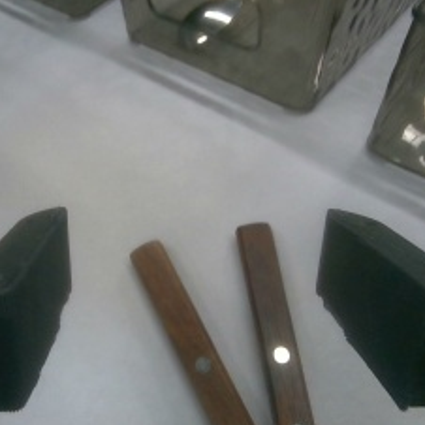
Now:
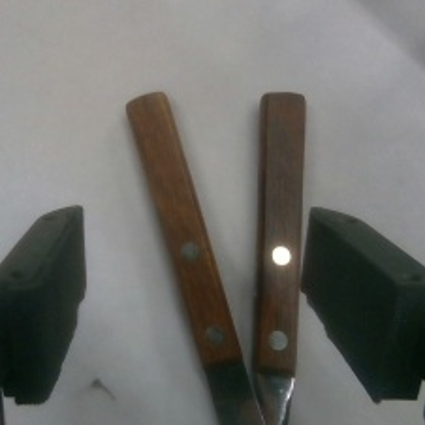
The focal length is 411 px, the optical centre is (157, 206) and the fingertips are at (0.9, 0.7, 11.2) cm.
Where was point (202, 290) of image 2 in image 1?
[220, 399]
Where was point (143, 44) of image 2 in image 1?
[136, 207]
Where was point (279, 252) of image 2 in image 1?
[279, 353]
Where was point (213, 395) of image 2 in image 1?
out of view
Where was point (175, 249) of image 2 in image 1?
[190, 365]
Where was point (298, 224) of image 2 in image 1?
[289, 327]
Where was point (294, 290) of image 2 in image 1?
[301, 384]
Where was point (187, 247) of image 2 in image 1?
[200, 362]
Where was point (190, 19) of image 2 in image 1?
[169, 183]
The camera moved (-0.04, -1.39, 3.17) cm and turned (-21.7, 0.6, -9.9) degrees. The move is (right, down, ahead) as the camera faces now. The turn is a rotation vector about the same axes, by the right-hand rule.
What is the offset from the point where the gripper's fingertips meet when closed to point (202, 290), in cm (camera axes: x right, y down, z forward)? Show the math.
Match in image 1: (220, 399)
Lens distortion: small
Without the rotation = (220, 399) rotated by (21.7, -0.6, 9.9) degrees = (192, 238)
Parallax in y = 238 - 290 = -52 px
Pixels from centre = 238 - 206 = 32 px
Depth = (focal length * move down - pixels from centre * move ahead) / parallax = (411 * (-1.39) - 32 * 3.17) / (-52) = (-571.29 - 101.44) / (-52) = -672.73 / (-52) = 12.9 cm
Right of the camera = (x - centre x) * depth / focal length = (202 - 157) * 12.9 / 411 = 1.4 cm
Down from the camera = (y - centre y) * depth / focal length = (290 - 206) * 12.9 / 411 = 2.6 cm
Offset = (right, down, depth) - fingertips = (1.4, 2.6, 12.9) - (0.9, 0.7, 11.2) = (0.5, 1.9, 1.7) cm
Would closing now pinch that exact spot? no
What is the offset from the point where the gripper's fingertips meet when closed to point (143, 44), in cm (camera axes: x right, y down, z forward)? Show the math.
Match in image 1: (136, 207)
Lens distortion: small
Without the rotation = (136, 207) rotated by (21.7, -0.6, 9.9) degrees = (144, 40)
Parallax in y = 40 - 44 = -4 px, too small to triangulate
Estimated depth ≈ 17.0 cm
Right of the camera = (x - centre x) * depth / focal length = (143 - 157) * 17.0 / 411 = -0.6 cm
Down from the camera = (y - centre y) * depth / focal length = (44 - 206) * 17.0 / 411 = -6.7 cm
Offset = (right, down, depth) - fingertips = (-0.6, -6.7, 17.0) - (0.9, 0.7, 11.2) = (-1.5, -7.4, 5.8) cm
Would closing now pinch that exact spot? no
